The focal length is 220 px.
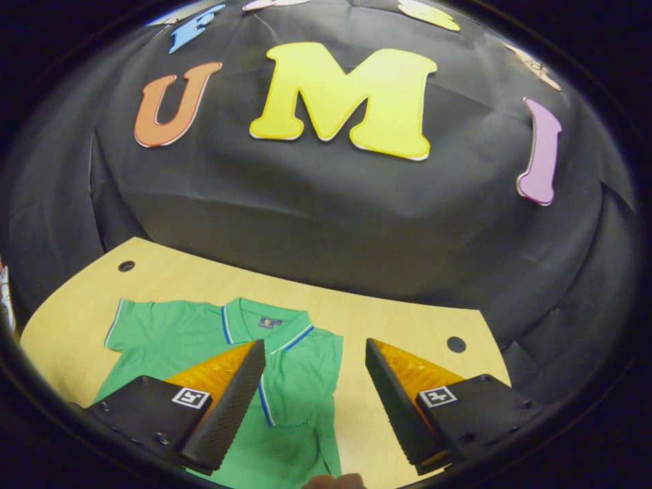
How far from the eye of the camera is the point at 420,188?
38.2 centimetres

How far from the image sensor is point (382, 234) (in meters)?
0.44

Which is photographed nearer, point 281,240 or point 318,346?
point 318,346

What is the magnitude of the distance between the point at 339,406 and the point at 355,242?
354mm

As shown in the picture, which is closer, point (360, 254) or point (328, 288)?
point (360, 254)

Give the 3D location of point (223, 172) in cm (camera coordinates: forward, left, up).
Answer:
(42.2, 22.3, 18.2)

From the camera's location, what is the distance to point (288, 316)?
1.319 ft

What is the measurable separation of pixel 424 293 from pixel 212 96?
2.432 feet

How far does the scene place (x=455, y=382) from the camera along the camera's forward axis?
0.216 ft

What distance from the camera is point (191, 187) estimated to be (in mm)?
442

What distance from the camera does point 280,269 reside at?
52.9 centimetres

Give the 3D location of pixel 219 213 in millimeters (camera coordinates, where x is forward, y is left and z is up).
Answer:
(470, 251, 85)

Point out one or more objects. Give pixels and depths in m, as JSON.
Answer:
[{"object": "green short-sleeved polo shirt", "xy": [183, 339], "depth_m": 0.287}]

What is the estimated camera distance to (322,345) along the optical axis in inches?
13.84

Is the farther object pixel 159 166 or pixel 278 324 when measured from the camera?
pixel 159 166

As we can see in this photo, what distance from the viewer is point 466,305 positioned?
0.50 meters

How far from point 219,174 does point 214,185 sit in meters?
0.03

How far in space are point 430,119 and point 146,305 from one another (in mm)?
713
